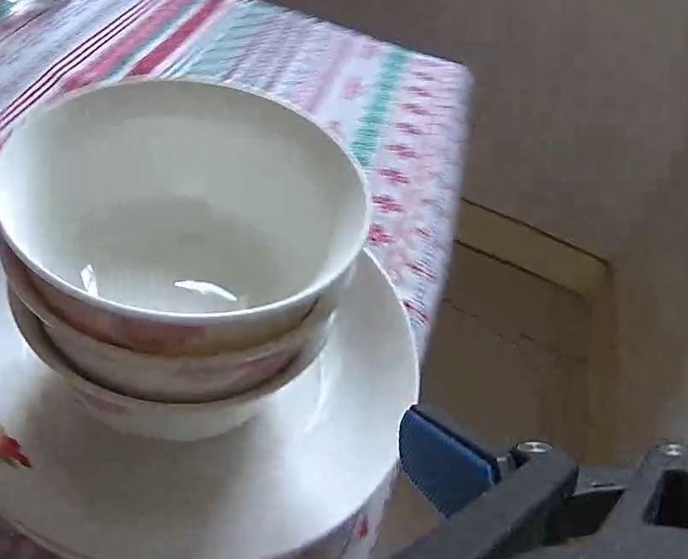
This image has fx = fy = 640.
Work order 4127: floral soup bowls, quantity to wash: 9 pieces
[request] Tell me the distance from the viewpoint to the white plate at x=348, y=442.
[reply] 22.3 cm
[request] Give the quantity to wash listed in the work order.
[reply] 9 pieces
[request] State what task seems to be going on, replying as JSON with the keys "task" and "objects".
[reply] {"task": "stacking or handling dishes", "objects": ["bowls", "plate"]}
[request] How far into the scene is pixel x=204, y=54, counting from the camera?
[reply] 44.2 cm
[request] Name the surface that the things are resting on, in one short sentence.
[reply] They rest on a table covered with a striped, patterned cloth in white, red, pink and green.
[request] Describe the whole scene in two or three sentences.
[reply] Three pale bowls with floral decoration on the outside are stacked on a large white plate, near the corner of a table with a colorful striped tablecloth. A dark gripper with a blue fingertip reaches in from the bottom right. Beyond the table, a plain brownish floor and wall are visible.
